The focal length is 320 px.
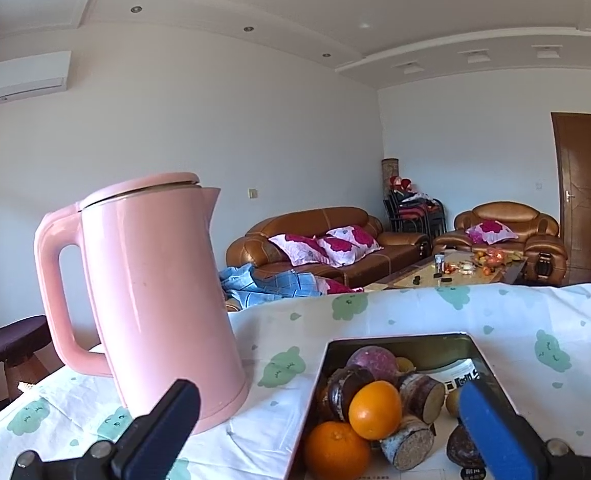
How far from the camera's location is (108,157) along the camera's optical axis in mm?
2027

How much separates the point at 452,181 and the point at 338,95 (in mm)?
1967

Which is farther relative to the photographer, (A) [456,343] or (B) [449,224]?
(B) [449,224]

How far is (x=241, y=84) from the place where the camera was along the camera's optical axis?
2887 mm

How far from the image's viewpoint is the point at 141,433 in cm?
6.6

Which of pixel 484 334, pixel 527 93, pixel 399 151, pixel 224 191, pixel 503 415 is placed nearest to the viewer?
pixel 503 415

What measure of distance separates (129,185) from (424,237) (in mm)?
3655

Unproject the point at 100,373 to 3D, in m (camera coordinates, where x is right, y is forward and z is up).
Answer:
(-0.204, 0.254, -0.124)

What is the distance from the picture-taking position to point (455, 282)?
62.75 inches

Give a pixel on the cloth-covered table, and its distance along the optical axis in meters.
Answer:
(568, 367), 0.224 meters

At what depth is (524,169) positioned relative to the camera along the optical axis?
327.6 cm

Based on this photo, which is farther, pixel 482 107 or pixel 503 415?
pixel 482 107

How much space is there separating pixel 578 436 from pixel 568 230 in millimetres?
4370

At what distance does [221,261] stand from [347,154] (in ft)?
7.404

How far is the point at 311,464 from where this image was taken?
0.164 meters

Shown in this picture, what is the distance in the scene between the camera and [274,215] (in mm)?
3178

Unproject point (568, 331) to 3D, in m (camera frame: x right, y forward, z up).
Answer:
(0.338, 0.267, -0.098)

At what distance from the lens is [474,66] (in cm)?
333.3
